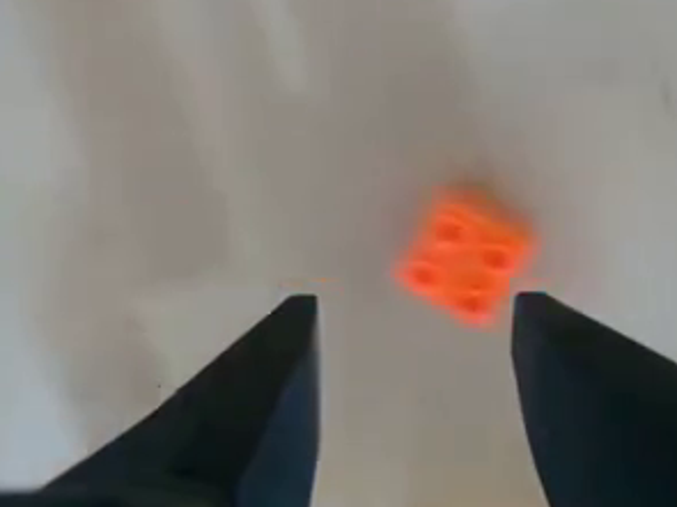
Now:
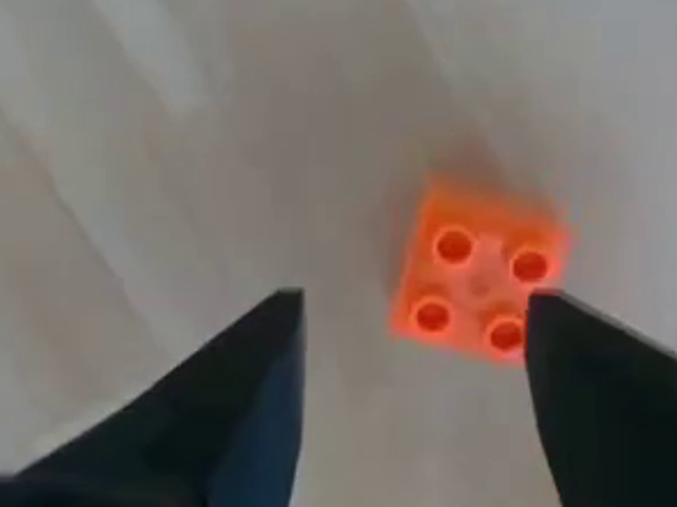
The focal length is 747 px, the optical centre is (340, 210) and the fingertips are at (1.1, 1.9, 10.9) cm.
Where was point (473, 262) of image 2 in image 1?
[461, 246]
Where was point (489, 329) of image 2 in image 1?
[467, 294]
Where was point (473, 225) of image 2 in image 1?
[465, 223]
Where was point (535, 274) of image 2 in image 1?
[501, 264]
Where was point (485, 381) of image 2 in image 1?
[460, 336]
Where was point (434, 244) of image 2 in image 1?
[435, 229]
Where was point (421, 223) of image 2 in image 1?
[430, 211]
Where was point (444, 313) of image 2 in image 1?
[435, 275]
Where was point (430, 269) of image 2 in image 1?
[430, 244]
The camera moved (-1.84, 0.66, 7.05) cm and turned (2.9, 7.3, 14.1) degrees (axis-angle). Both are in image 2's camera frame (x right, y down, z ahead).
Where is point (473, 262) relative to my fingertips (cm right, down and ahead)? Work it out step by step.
Same point in image 1: (461, 246)
Lens distortion: small
Without the rotation = (461, 246) rotated by (-2.9, -7.3, -14.1) degrees = (376, 264)
Disparity in x = 376 − 473 = -97 px
Pixels from centre = 376 − 340 = 36 px
Depth = (focal length × move right − pixels from centre × move ahead) ÷ disparity = (747 × (-1.84) − 36 × 7.05) ÷ (-97) = (-1374.48 − 253.8) ÷ (-97) = -1628.28 ÷ (-97) = 16.8 cm
Right of the camera = (x − centre x) × depth ÷ focal length = (473 − 340) × 16.8 ÷ 747 = 3.0 cm
Down from the camera = (y − centre y) × depth ÷ focal length = (262 − 210) × 16.8 ÷ 747 = 1.2 cm
Offset = (right, down, depth) − fingertips = (3.0, 1.2, 16.8) − (1.1, 1.9, 10.9) = (1.9, -0.7, 5.9) cm
Would the fingertips close on that exact spot? no
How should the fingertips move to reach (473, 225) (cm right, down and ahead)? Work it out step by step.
Same point in image 1: (465, 223)
Lens distortion: small
Without the rotation = (465, 223) rotated by (-2.9, -7.3, -14.1) degrees = (374, 241)
Disparity in x = 374 − 473 = -99 px
Pixels from centre = 374 − 340 = 34 px
Depth = (focal length × move right − pixels from centre × move ahead) ÷ disparity = (747 × (-1.84) − 34 × 7.05) ÷ (-99) = (-1374.48 − 239.7) ÷ (-99) = -1614.18 ÷ (-99) = 16.3 cm
Right of the camera = (x − centre x) × depth ÷ focal length = (473 − 340) × 16.3 ÷ 747 = 2.9 cm
Down from the camera = (y − centre y) × depth ÷ focal length = (225 − 210) × 16.3 ÷ 747 = 0.3 cm
Offset = (right, down, depth) − fingertips = (2.9, 0.3, 16.3) − (1.1, 1.9, 10.9) = (1.8, -1.6, 5.4) cm
Would the fingertips close on that exact spot? no
